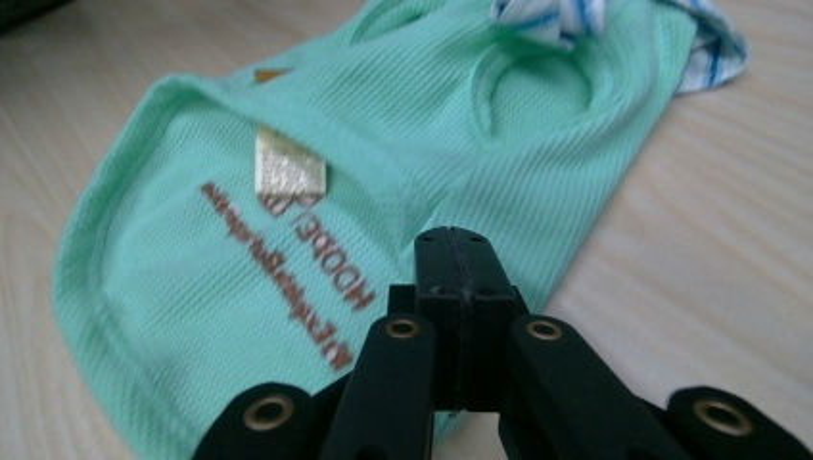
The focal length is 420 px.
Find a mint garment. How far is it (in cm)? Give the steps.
Location: (476, 129)
Edges: (57, 318), (686, 53)
Size in the image = √((686 − 57)² + (318 − 53)²) = 683 px
Actual size ≈ 24.9 cm
Depth = focal length × actual size / size in the image = 420 × 24.9 / 683 = 15.3 cm
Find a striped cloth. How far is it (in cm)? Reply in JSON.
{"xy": [551, 22], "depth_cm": 14.5}
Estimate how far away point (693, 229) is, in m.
0.14
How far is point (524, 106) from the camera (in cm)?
15.9
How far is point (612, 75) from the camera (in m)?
0.15
